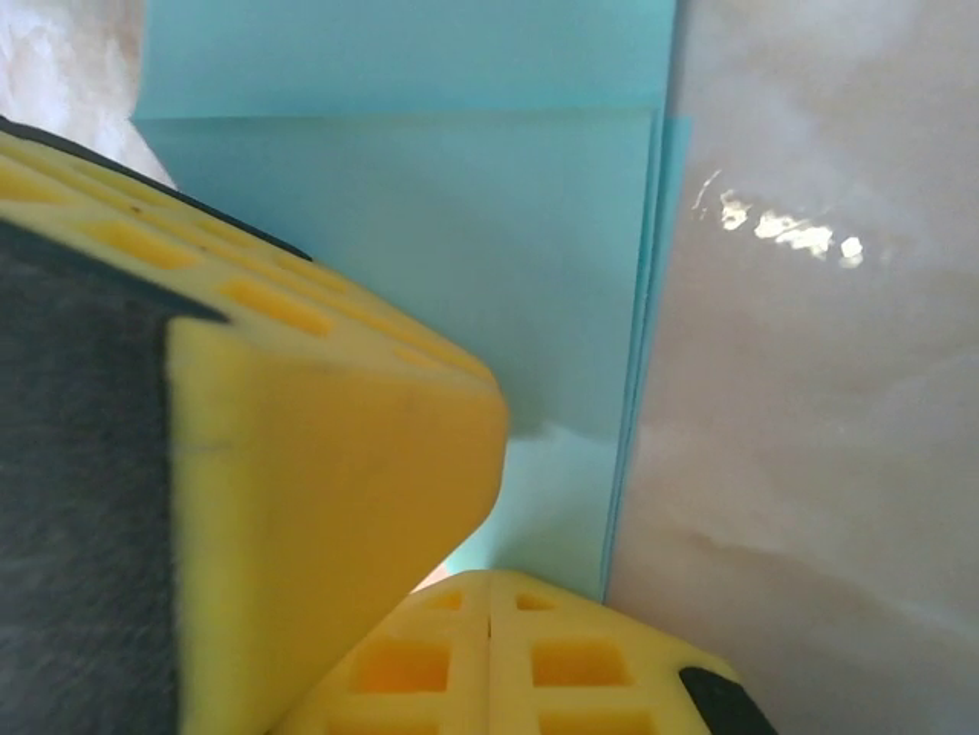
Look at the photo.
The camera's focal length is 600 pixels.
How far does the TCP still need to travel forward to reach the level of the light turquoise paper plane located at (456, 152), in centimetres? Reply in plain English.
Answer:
Moving straight along its axis, the tool tip reaches the level of the light turquoise paper plane located at (456, 152) after 2.0 centimetres.
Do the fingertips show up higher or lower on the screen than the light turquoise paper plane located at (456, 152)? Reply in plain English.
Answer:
In the picture, the fingertips appear lower than the light turquoise paper plane located at (456, 152).
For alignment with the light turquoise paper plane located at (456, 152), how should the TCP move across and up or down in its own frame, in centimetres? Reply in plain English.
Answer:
The in-plane displacement from the gripper axis to the light turquoise paper plane located at (456, 152) amounts to 0.5 centimetres left and 6.4 centimetres up.
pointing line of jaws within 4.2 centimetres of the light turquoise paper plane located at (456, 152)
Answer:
Nope.
